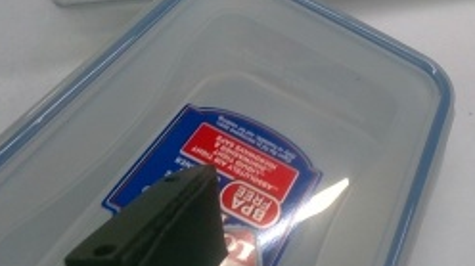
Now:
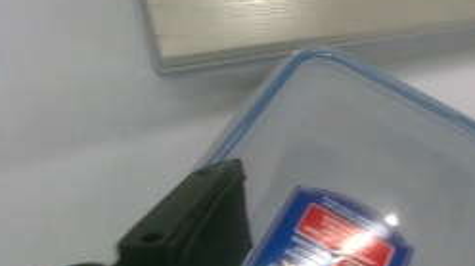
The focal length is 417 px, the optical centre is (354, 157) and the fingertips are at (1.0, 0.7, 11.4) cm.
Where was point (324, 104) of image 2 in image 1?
[230, 21]
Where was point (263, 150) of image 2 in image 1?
[150, 68]
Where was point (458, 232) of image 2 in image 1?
[377, 158]
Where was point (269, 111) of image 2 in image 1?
[161, 27]
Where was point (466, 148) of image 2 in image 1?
[393, 72]
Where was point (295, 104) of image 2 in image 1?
[195, 20]
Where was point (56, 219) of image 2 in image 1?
out of view
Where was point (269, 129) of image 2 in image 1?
[159, 45]
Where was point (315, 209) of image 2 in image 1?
[206, 129]
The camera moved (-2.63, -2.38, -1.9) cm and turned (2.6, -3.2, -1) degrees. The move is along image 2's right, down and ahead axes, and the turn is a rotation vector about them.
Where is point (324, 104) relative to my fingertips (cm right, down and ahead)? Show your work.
In image 1: (230, 21)
Lens distortion: small
Corrected for the turn = (230, 21) rotated by (-2.6, 3.2, 1) degrees = (259, 42)
Parallax in x = 259 - 324 = -65 px
Pixels from centre = 259 - 354 = -95 px
Depth = (focal length * move right - pixels from centre * move ahead) / parallax = (417 * (-2.63) - (-95) * (-1.9)) / (-65) = (-1096.71 - 180.5) / (-65) = -1277.21 / (-65) = 19.6 cm
Right of the camera = (x - centre x) * depth / focal length = (324 - 354) * 19.6 / 417 = -1.4 cm
Down from the camera = (y - centre y) * depth / focal length = (104 - 157) * 19.6 / 417 = -2.5 cm
From the fingertips = (right, down, depth) - fingertips = (-1.4, -2.5, 19.6) - (1.0, 0.7, 11.4) = (-2.4, -3.2, 8.2) cm
Is that point where the fingertips would close? no
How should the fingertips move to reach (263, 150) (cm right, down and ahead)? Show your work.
In image 1: (150, 68)
Lens distortion: small
Corrected for the turn = (150, 68) rotated by (-2.6, 3.2, 1) degrees = (181, 86)
Parallax in x = 181 - 263 = -82 px
Pixels from centre = 181 - 354 = -173 px
Depth = (focal length * move right - pixels from centre * move ahead) / parallax = (417 * (-2.63) - (-173) * (-1.9)) / (-82) = (-1096.71 - 328.7) / (-82) = -1425.41 / (-82) = 17.4 cm
Right of the camera = (x - centre x) * depth / focal length = (263 - 354) * 17.4 / 417 = -3.8 cm
Down from the camera = (y - centre y) * depth / focal length = (150 - 157) * 17.4 / 417 = -0.3 cm
From the fingertips = (right, down, depth) - fingertips = (-3.8, -0.3, 17.4) - (1.0, 0.7, 11.4) = (-4.8, -1.0, 6.0) cm
Is that point where the fingertips would close? no
